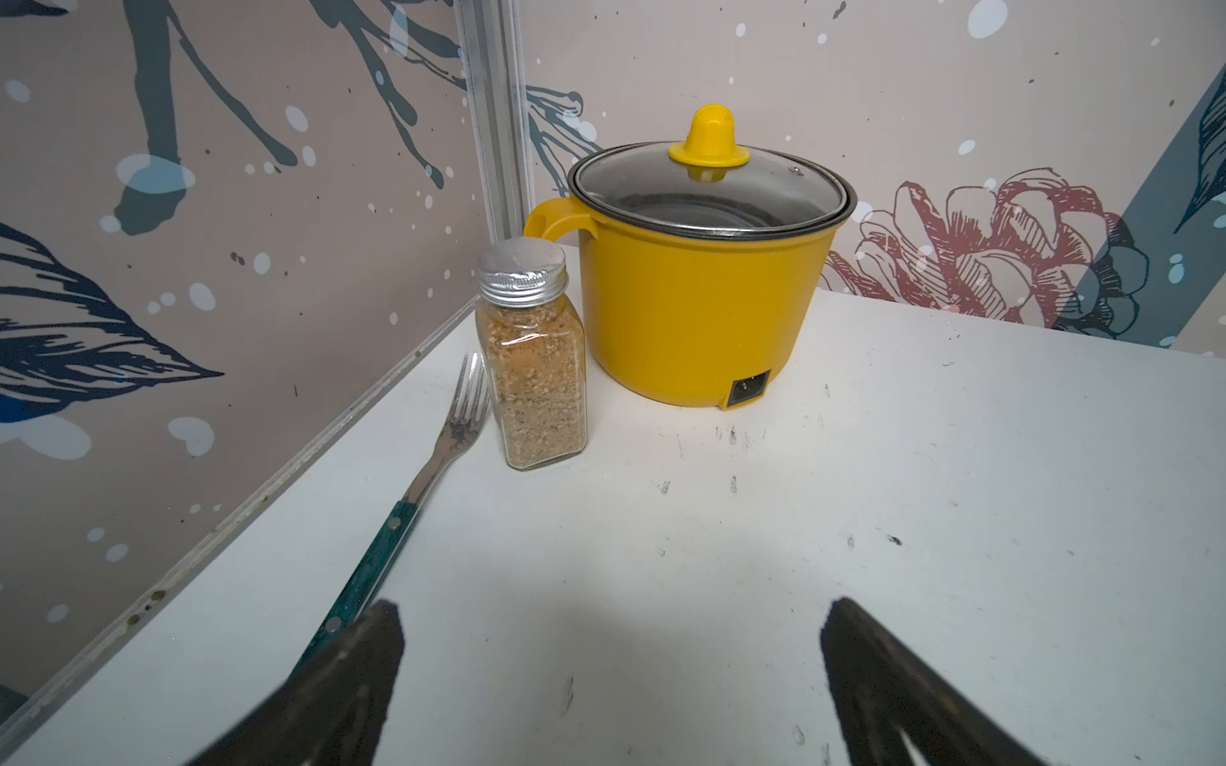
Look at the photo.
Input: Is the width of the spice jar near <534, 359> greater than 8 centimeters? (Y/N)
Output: N
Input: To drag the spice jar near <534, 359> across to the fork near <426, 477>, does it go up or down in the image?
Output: down
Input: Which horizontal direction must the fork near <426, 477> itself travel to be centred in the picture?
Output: right
